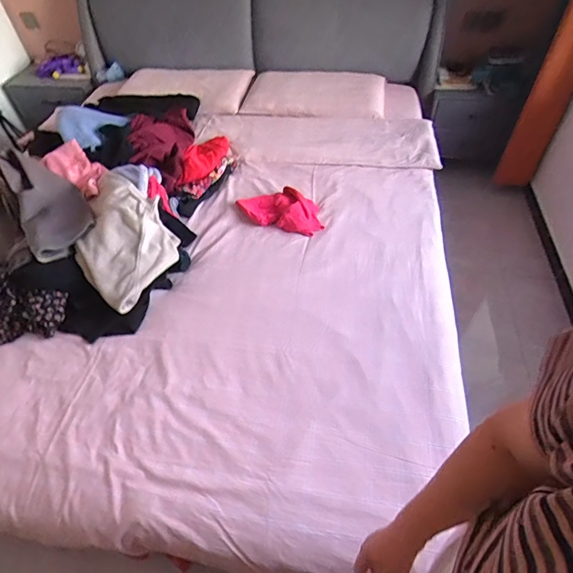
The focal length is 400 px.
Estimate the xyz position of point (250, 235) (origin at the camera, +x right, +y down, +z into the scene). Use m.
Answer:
(-0.126, -0.180, 1.396)

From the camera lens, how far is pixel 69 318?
47.05 inches

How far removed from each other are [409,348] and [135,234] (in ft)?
2.84

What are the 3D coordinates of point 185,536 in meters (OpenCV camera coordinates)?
(-0.210, 0.522, 0.825)

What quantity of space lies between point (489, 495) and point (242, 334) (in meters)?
0.78

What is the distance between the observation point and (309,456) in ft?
2.97

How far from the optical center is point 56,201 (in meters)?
1.30

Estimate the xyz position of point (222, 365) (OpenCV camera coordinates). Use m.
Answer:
(-0.172, 0.213, 1.066)

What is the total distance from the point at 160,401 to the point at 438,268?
0.87 meters

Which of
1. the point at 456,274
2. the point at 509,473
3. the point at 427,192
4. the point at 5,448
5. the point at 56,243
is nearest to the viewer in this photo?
the point at 509,473

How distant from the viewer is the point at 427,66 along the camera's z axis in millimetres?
2085

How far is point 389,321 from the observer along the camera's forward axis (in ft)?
3.72

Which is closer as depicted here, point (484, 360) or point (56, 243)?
point (56, 243)

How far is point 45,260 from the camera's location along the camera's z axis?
1.20 m

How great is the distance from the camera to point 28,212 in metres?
1.26

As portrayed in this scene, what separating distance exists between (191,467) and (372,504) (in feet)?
1.34

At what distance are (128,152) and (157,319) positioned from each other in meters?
0.75

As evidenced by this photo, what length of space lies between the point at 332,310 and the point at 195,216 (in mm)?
642

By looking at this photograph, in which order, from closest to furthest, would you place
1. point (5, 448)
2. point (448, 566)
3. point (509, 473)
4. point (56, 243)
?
point (509, 473) → point (448, 566) → point (5, 448) → point (56, 243)

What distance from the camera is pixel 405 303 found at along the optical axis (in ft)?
3.82

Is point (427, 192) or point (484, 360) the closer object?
point (427, 192)

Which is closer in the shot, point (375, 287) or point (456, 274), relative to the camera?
point (375, 287)

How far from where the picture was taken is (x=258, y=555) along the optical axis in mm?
803
